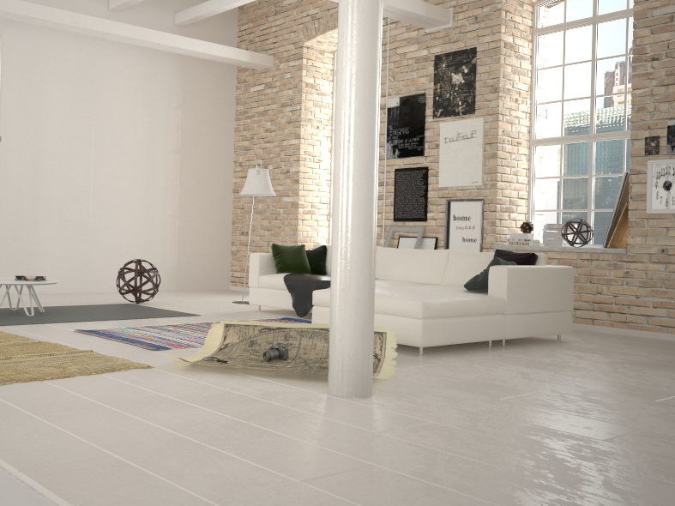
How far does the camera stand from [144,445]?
9.80ft

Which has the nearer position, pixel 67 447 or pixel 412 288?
pixel 67 447

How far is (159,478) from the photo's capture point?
2.61 m

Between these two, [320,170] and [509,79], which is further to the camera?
[320,170]

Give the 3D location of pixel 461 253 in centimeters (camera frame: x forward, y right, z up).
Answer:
(788, 119, 0)

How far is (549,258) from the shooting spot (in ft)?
28.5

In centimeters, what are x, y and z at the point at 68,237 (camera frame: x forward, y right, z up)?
(1024, -374, 22)

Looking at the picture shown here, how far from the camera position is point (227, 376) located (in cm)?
459

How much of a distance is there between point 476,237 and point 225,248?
4.54 metres

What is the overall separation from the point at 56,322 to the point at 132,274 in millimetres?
4297

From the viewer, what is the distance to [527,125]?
375 inches

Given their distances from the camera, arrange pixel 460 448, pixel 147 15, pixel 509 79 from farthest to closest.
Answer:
pixel 147 15 → pixel 509 79 → pixel 460 448

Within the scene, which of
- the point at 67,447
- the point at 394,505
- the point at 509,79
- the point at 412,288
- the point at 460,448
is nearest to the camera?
the point at 394,505

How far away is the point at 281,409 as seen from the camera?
3804mm

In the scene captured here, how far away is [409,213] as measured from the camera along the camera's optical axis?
390 inches

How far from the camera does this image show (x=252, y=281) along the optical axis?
8768mm

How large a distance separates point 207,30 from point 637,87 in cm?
652

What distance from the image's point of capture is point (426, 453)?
3.19 m

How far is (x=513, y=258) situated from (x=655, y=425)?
3412 mm

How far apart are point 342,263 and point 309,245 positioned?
7.32 meters

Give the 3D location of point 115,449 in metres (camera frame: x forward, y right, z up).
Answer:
(2.90, -0.86, -0.77)

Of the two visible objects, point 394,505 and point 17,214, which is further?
point 17,214

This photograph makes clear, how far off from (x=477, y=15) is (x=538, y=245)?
2.77 meters
